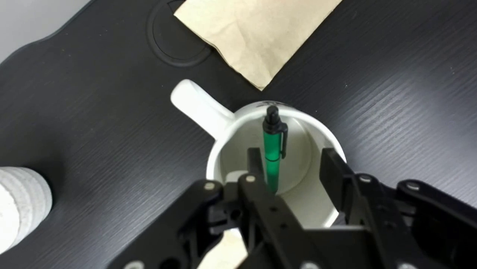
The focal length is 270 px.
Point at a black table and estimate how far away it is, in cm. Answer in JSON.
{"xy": [111, 112], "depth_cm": 27.1}
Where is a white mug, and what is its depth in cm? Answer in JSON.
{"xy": [214, 164], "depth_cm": 17.0}
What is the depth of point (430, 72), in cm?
25.9
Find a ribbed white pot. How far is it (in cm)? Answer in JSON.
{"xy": [29, 202], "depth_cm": 24.4}
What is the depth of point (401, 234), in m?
0.083
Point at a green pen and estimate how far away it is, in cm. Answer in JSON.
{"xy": [273, 149], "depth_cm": 17.6}
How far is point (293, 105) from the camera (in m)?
0.267
